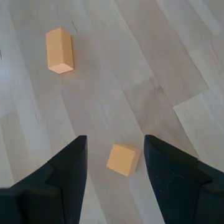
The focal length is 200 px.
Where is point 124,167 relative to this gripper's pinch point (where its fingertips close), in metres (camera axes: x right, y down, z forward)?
(0.011, 0.048, 0.130)

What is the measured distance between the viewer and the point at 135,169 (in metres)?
0.257

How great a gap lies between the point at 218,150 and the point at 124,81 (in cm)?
14.3

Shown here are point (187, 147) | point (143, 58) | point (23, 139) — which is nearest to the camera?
point (187, 147)

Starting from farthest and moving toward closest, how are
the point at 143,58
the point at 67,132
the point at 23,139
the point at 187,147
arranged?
the point at 23,139 → the point at 67,132 → the point at 143,58 → the point at 187,147

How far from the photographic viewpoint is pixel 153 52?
10.85 inches

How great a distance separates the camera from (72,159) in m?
0.074

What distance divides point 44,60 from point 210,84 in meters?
0.260

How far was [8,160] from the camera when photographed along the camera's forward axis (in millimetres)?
342

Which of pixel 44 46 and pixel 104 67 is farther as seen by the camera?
pixel 44 46

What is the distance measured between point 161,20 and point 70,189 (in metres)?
0.272

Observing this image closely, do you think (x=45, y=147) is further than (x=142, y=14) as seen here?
Yes

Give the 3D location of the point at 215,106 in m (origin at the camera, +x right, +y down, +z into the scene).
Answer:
(0.119, -0.007, 0.241)

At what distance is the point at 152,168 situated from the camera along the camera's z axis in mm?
97

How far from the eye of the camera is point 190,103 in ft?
0.823

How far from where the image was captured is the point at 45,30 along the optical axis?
352 millimetres

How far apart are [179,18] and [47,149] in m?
0.268

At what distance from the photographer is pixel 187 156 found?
80mm

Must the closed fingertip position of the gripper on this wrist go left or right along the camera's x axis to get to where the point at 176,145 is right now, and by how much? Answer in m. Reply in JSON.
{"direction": "right", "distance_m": 0.075}

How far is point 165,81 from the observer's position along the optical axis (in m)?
0.265

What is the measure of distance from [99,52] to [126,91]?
0.250 feet

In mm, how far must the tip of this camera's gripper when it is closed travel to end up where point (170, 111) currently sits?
165

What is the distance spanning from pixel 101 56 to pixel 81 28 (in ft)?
0.217

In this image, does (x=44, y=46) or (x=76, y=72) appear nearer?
(x=76, y=72)

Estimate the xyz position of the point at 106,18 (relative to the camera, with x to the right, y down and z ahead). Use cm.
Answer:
(-1.0, -14.4, 30.9)

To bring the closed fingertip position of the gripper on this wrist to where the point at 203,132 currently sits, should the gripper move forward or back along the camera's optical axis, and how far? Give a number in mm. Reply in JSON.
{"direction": "forward", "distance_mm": 132}

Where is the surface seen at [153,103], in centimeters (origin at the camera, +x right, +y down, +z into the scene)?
(5.4, -1.1, 26.6)
